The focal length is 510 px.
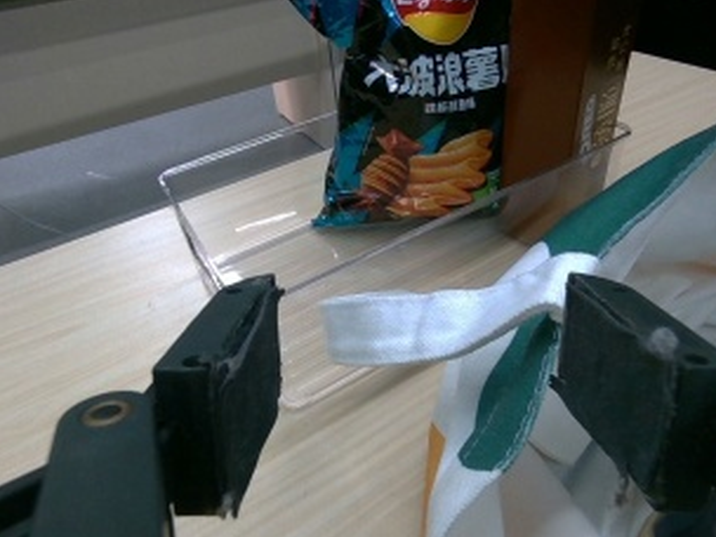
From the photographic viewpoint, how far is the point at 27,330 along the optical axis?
34.3 centimetres

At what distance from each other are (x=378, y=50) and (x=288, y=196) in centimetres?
17.7

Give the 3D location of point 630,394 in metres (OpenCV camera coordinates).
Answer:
(0.042, 0.019, 0.076)

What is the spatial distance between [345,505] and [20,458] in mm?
173

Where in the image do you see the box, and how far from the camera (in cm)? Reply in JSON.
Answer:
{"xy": [559, 85], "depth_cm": 27.1}

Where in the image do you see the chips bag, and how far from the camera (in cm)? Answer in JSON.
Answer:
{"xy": [425, 107], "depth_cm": 29.6}

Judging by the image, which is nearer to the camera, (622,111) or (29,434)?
(29,434)

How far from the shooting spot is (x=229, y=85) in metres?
1.508

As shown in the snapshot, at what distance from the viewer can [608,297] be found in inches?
3.45

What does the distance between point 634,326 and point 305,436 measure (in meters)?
0.209

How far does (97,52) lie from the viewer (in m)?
1.302

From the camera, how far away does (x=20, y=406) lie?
0.295 m

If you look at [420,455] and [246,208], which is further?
[246,208]

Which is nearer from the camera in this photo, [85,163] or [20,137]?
[20,137]

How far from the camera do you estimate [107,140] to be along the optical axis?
2.129m

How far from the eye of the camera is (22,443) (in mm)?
276

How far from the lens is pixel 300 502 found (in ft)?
0.764

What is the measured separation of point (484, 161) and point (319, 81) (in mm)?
1448

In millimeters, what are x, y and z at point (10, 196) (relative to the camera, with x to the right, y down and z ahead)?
(-1215, -252, 1842)
